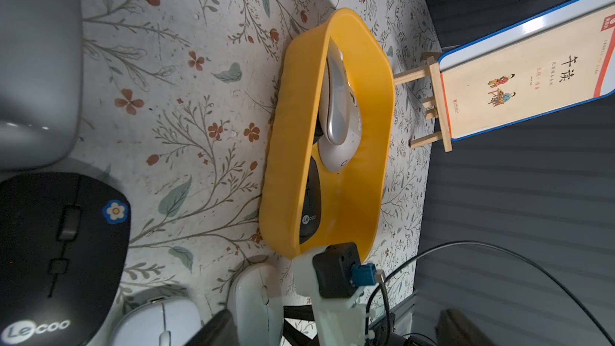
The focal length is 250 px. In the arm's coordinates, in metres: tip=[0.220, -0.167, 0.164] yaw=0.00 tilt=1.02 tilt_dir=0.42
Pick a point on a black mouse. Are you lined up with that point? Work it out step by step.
Black mouse: pixel (55, 220)
Going straight down, the gripper lands at: (161, 243)
Gap right in the image ≈ -0.052 m
Gap up in the image ≈ 0.031 m
Image right, in the arm's axes = (cos(yaw), sin(yaw)) = (cos(0.00), sin(0.00)) = (1.000, 0.000)
Image up, in the arm's axes = (-sin(yaw), cos(yaw)) = (0.000, 1.000)
Move = gap right × image right + gap up × image up = -0.052 × (1.000, 0.000) + 0.031 × (0.000, 1.000) = (-0.052, 0.031) m
New position = tip + move = (0.220, -0.167) + (-0.052, 0.031) = (0.168, -0.136) m
Distance to move = √((-0.052)² + 0.031²) = 0.061 m
Lined up (within 0.02 m)? 0.061 ≥ 0.02, so no
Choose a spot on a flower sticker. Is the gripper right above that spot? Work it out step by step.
Flower sticker: pixel (115, 211)
Going straight down, the gripper lands at: (161, 243)
Gap right in the image ≈ -0.029 m
Gap up in the image ≈ 0.030 m
Image right, in the arm's axes = (cos(yaw), sin(yaw)) = (cos(0.00), sin(0.00)) = (1.000, 0.000)
Image up, in the arm's axes = (-sin(yaw), cos(yaw)) = (0.000, 1.000)
Move = gap right × image right + gap up × image up = -0.029 × (1.000, 0.000) + 0.030 × (0.000, 1.000) = (-0.029, 0.030) m
New position = tip + move = (0.220, -0.167) + (-0.029, 0.030) = (0.191, -0.137) m
Distance to move = √((-0.029)² + 0.030²) = 0.042 m
Lined up (within 0.02 m)? 0.042 ≥ 0.02, so no
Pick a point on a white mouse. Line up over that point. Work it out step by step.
White mouse: pixel (152, 332)
Going straight down, the gripper lands at: (161, 243)
Gap right in the image ≈ -0.017 m
Gap up in the image ≈ -0.047 m
Image right, in the arm's axes = (cos(yaw), sin(yaw)) = (cos(0.00), sin(0.00)) = (1.000, 0.000)
Image up, in the arm's axes = (-sin(yaw), cos(yaw)) = (0.000, 1.000)
Move = gap right × image right + gap up × image up = -0.017 × (1.000, 0.000) + (-0.047) × (0.000, 1.000) = (-0.017, -0.047) m
New position = tip + move = (0.220, -0.167) + (-0.017, -0.047) = (0.203, -0.214) m
Distance to move = √((-0.017)² + (-0.047)²) = 0.050 m
Lined up already (within 0.02 m)? 0.050 ≥ 0.02, so no
